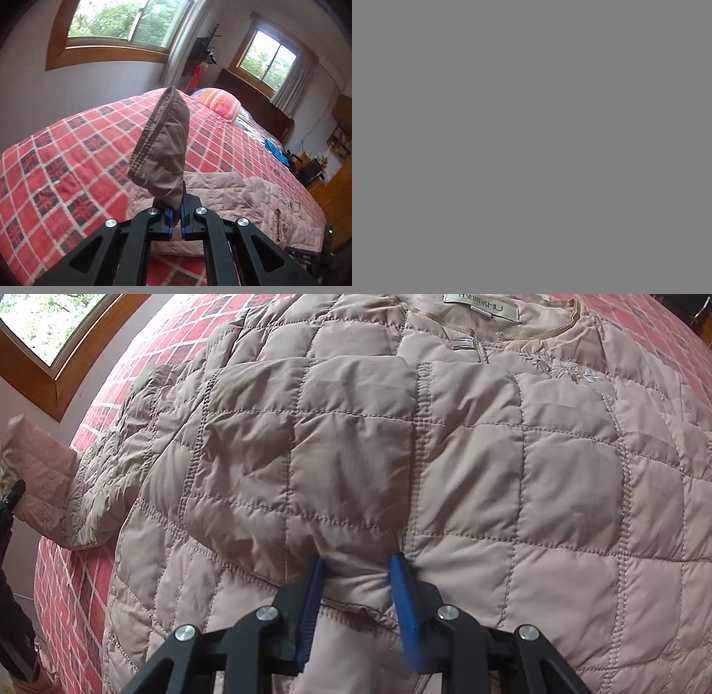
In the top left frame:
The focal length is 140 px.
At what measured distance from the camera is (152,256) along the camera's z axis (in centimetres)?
14.5

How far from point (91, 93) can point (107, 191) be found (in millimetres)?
1086

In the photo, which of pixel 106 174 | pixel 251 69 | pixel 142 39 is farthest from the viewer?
pixel 251 69

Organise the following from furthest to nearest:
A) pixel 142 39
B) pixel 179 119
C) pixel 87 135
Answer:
pixel 142 39 → pixel 87 135 → pixel 179 119

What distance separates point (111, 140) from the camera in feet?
0.87

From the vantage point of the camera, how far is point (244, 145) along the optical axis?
1.638 feet

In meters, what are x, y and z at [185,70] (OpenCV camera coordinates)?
(0.158, -1.233, 1.836)

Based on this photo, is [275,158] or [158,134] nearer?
[158,134]

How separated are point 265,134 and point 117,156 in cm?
229.5

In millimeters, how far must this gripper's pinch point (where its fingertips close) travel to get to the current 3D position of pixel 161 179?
54

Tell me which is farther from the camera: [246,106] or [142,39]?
[246,106]

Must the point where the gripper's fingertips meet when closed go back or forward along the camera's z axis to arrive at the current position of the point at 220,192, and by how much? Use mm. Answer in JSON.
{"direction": "forward", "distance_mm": 106}

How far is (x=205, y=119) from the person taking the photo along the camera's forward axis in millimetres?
523

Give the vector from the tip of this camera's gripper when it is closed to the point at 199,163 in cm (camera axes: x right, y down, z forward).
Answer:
(5.7, -0.4, 18.8)

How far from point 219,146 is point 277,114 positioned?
7.820 feet

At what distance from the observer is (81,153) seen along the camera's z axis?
21.3 cm

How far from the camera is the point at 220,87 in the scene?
2.26m

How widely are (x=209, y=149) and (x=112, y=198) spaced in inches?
11.19

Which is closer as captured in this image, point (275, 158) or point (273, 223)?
point (273, 223)

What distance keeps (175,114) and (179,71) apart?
6.131 feet

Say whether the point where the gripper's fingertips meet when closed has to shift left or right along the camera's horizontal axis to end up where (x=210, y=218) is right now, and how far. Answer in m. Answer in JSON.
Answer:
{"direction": "right", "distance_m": 0.021}

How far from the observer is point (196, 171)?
0.29 meters

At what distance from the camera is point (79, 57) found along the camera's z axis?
0.61 meters

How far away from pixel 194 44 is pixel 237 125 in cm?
135.1

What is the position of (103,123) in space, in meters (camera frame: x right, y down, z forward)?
(-0.174, -0.065, 0.291)

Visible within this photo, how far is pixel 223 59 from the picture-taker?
2.03 m

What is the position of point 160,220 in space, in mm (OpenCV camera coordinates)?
(-9, 44, 77)
